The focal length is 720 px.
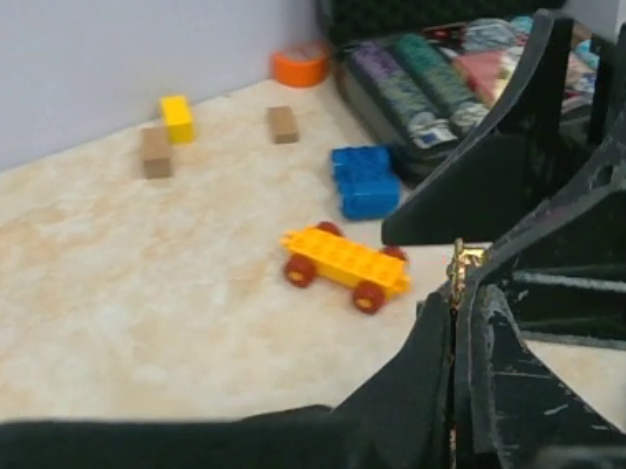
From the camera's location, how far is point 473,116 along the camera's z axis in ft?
2.30

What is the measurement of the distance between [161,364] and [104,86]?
316mm

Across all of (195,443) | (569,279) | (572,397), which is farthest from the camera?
(569,279)

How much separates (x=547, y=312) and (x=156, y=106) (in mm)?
636

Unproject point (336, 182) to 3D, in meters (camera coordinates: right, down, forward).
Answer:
(0.025, -0.052, 0.727)

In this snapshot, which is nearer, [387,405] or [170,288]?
[387,405]

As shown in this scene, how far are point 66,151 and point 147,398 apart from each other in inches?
12.30

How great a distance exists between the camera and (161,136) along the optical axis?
0.75 meters

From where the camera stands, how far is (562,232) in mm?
225

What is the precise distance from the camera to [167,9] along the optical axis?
0.74m

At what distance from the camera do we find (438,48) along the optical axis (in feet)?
2.60

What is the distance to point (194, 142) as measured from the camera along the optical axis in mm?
772

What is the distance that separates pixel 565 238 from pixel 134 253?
1.624 ft

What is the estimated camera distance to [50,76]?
2.365 ft

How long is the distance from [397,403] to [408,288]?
52.5 cm

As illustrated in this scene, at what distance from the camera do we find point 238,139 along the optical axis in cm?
77.9

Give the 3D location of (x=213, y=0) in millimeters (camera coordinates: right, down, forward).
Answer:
(-99, -242, 767)

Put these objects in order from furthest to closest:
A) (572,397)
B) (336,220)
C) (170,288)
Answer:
(336,220), (170,288), (572,397)

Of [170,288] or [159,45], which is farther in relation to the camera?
[159,45]

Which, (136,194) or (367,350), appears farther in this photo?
(136,194)

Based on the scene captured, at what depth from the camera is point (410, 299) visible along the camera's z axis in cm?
61.5

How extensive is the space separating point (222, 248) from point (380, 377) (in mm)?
574

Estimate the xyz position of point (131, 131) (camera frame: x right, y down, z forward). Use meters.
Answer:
(-0.182, -0.107, 0.788)
